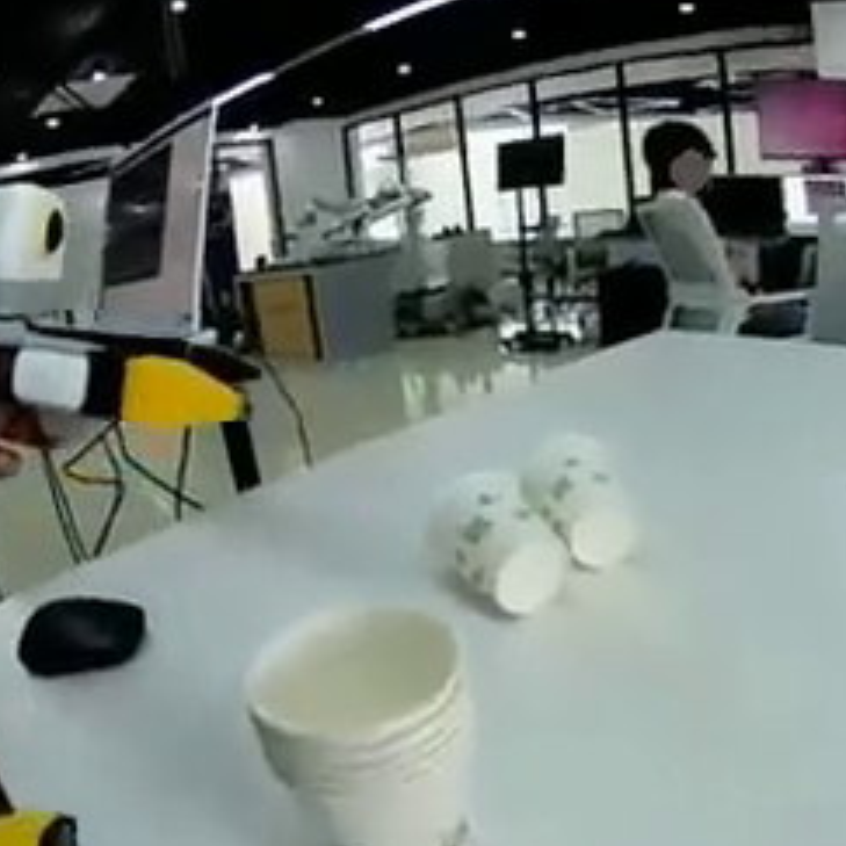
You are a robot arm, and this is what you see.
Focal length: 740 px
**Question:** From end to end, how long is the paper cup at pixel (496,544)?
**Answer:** 3.7 inches

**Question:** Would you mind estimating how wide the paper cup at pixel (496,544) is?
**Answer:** 2.3 inches

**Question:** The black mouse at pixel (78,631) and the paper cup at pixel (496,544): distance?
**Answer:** 11.3 inches

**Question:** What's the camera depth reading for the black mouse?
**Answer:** 17.0 inches

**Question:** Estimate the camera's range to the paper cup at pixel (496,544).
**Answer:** 17.2 inches

